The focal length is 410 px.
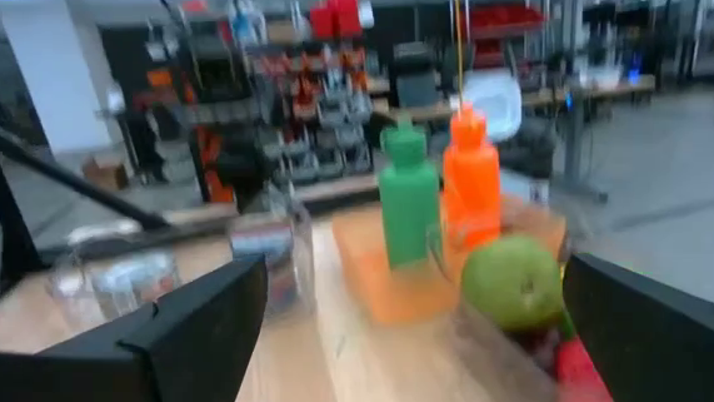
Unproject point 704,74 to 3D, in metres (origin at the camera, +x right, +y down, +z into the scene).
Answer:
(4.273, -1.553, 4.683)

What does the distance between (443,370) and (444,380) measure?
0.039 feet

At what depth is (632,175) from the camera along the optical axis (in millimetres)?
2810

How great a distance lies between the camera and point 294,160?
238.7 centimetres

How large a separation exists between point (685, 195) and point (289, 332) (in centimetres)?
284.4

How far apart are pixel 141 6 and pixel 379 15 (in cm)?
251.2

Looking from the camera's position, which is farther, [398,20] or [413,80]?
[398,20]

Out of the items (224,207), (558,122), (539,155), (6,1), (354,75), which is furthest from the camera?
(6,1)

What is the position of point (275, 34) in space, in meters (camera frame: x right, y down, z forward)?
(-0.425, -0.877, 2.135)

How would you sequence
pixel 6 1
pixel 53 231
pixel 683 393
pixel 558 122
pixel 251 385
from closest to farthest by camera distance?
1. pixel 683 393
2. pixel 251 385
3. pixel 558 122
4. pixel 53 231
5. pixel 6 1

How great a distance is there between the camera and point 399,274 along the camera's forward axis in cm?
40.5

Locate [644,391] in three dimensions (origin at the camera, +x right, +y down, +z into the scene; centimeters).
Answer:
(5.6, 3.7, 7.5)

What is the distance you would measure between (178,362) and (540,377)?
0.975 ft

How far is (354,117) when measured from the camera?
230.4 cm

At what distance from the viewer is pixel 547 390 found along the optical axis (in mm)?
288

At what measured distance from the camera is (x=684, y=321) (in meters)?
0.065

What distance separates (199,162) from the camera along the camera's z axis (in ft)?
8.896

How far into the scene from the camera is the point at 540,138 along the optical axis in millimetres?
2151

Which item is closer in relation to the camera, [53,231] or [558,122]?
[558,122]

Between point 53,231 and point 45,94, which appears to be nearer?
point 53,231

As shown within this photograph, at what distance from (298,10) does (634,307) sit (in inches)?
90.85

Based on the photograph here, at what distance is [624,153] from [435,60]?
213.3cm

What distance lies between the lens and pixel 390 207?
47.6 cm
